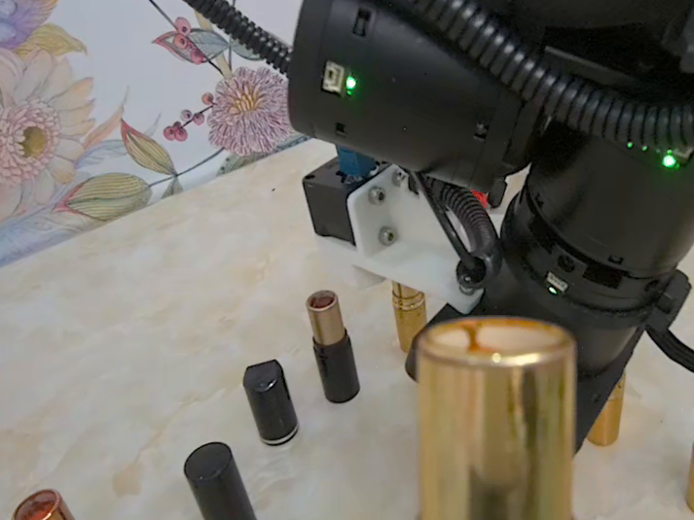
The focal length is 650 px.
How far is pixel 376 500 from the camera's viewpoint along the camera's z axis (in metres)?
0.33

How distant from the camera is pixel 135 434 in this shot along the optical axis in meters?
0.40

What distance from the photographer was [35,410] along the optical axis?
0.43 m

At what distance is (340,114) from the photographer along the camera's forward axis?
161 millimetres

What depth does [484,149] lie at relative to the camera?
15.5cm

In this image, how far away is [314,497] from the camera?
34.2 centimetres

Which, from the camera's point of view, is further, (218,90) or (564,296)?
(218,90)

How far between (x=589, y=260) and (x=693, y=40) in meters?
0.07

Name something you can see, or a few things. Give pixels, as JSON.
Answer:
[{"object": "gold lipstick", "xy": [496, 480]}]

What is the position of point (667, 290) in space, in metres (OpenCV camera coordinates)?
(0.100, 0.009, 0.189)

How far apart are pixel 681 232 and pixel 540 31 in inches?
2.66

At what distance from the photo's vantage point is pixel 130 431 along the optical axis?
40.5 centimetres

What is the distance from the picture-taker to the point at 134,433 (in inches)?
15.85

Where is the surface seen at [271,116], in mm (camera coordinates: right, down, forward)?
(-68, -136, 686)

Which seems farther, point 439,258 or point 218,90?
point 218,90

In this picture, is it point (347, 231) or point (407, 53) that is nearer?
point (407, 53)

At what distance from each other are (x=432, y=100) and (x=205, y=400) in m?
0.30

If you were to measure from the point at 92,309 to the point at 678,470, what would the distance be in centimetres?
39.4
